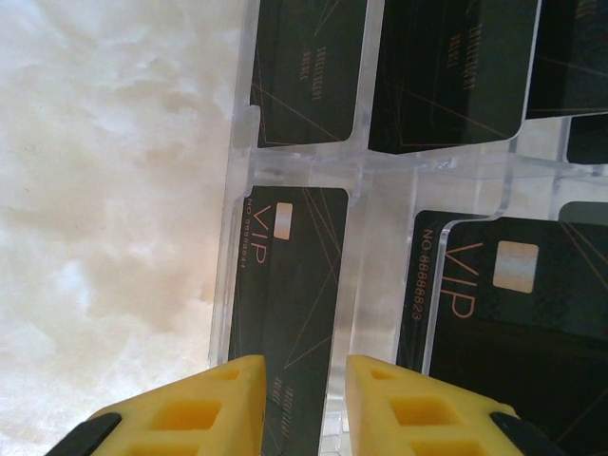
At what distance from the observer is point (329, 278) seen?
0.308 ft

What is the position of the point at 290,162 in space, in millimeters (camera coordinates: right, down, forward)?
(-4, -20, 109)

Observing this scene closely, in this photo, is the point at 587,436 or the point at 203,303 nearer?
the point at 587,436

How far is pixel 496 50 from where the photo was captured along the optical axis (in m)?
0.080

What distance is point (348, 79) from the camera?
9.5 centimetres

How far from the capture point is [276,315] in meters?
0.109

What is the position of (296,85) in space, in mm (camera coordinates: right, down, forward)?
(-2, -43, 109)

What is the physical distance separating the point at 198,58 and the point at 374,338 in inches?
4.87

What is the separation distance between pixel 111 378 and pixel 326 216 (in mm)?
101

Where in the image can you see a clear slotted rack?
(380, 171)

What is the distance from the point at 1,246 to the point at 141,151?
0.179 feet

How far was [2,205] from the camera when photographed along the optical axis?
0.396 feet

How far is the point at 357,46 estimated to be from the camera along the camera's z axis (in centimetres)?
9.3

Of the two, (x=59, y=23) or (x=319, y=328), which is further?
(x=59, y=23)

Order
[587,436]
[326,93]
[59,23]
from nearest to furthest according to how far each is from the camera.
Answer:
[587,436] → [326,93] → [59,23]

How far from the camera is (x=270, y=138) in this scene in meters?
0.117

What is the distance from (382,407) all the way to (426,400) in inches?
0.41

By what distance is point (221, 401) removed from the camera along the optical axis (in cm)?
6.9
